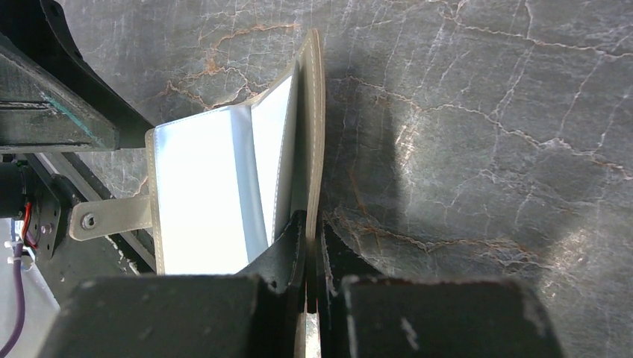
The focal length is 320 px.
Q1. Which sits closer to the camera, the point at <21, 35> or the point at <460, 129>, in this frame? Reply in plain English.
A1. The point at <460, 129>, I think.

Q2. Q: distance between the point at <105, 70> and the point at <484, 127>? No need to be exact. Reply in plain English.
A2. 0.31 meters

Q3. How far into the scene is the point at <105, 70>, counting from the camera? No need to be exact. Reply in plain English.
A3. About 0.28 meters.

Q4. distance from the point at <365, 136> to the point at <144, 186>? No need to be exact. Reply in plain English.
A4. The distance is about 0.19 meters.

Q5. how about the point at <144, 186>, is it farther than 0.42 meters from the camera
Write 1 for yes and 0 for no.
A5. 0

